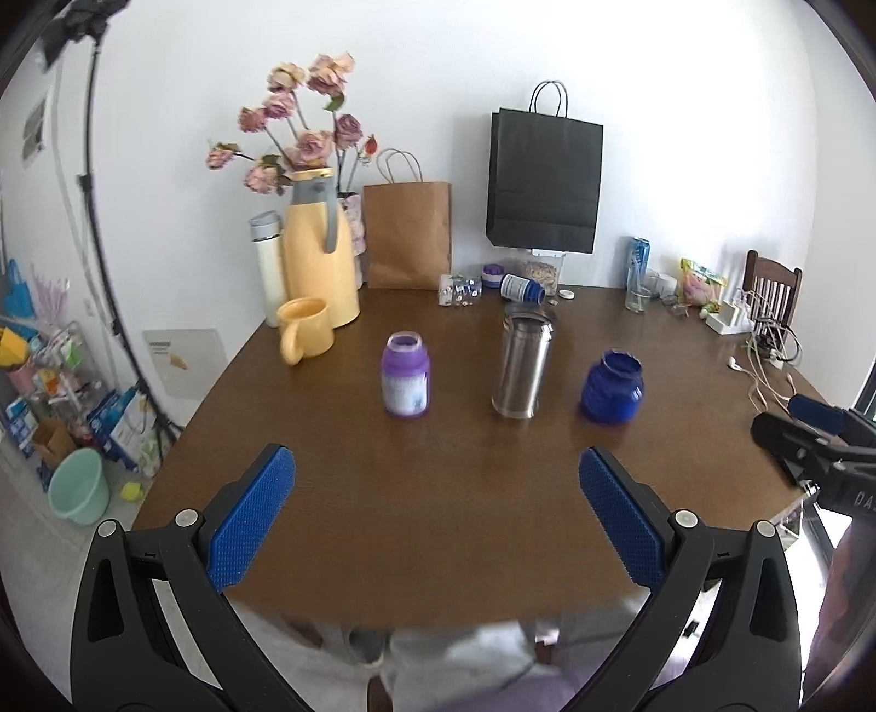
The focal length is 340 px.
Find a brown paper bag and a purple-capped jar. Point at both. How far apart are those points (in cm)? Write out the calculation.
Brown paper bag: at (405, 216), depth: about 74.7 cm
Purple-capped jar: at (405, 359), depth: about 39.4 cm
Difference in the image plane: about 32.7 cm
Depth difference = 74.7 - 39.4 = 35.3 cm
Total distance = sqrt(difference in the image plane^2 + depth difference^2) = sqrt(32.7^2 + 35.3^2) = 48.1 cm
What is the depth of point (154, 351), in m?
1.00
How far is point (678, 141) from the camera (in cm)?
64.4
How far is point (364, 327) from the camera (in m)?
0.65
